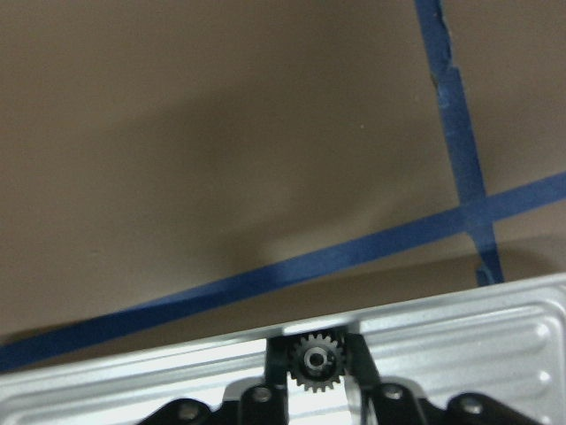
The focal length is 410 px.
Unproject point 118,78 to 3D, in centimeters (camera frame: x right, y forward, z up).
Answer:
(-5.6, 13.9, 4.5)

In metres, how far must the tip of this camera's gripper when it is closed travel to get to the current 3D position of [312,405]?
0.016

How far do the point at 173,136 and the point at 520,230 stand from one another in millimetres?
129

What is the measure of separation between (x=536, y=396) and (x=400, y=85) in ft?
0.431

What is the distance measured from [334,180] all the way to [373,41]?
0.048 m

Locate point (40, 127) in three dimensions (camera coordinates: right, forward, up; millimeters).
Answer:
(-84, 141, 29)

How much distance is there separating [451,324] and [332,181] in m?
0.071

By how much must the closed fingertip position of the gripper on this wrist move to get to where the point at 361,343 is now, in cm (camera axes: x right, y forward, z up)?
(1.5, -1.3, 1.1)

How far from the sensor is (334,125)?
14.3 centimetres

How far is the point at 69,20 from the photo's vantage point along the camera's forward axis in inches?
5.33

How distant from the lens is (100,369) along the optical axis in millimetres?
153

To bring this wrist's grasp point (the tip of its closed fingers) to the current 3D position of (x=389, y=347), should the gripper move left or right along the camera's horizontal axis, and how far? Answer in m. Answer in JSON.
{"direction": "right", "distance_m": 0.028}

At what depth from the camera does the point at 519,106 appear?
0.143 metres

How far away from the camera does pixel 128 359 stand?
151mm

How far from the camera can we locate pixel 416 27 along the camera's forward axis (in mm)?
138

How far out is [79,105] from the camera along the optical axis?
0.140 metres

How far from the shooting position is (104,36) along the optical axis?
0.447ft

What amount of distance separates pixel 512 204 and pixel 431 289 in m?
0.042

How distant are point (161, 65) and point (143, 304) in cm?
8.5

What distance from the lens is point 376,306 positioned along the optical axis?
0.148 meters

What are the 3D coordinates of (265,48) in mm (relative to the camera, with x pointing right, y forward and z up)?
(-6, 138, 55)
